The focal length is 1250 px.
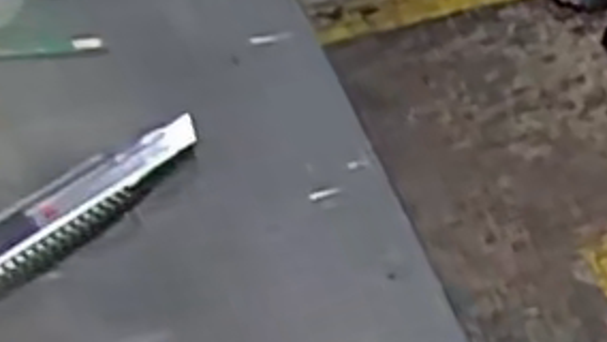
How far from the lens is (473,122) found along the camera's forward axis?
2060 mm

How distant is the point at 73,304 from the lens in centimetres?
55.5

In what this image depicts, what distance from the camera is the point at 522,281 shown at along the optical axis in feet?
5.752

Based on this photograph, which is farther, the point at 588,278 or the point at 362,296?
the point at 588,278

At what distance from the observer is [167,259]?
575 mm

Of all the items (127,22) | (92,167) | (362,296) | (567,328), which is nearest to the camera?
(362,296)

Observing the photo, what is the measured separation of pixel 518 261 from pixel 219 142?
121.3 cm

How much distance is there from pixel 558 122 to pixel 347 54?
0.461 m

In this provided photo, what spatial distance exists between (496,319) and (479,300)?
4.7 centimetres

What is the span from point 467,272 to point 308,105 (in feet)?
3.859

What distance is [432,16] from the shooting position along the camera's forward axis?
93.78 inches

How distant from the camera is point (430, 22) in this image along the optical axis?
7.699 ft

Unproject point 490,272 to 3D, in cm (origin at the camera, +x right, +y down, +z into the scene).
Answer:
(26.7, 14.5, 177.5)

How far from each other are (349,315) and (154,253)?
3.92 inches

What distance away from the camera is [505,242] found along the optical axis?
1828 mm

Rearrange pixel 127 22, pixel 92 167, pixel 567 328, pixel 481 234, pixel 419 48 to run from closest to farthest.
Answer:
pixel 92 167 → pixel 127 22 → pixel 567 328 → pixel 481 234 → pixel 419 48

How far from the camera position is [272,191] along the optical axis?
60.1 centimetres

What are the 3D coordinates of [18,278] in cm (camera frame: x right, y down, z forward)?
(-12.5, 4.8, 56.4)

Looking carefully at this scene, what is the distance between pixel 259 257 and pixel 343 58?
5.662 ft

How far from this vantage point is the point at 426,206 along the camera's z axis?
75.26 inches

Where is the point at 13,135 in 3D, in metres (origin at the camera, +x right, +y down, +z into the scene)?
(-0.147, -0.018, 0.655)

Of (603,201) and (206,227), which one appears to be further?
(603,201)
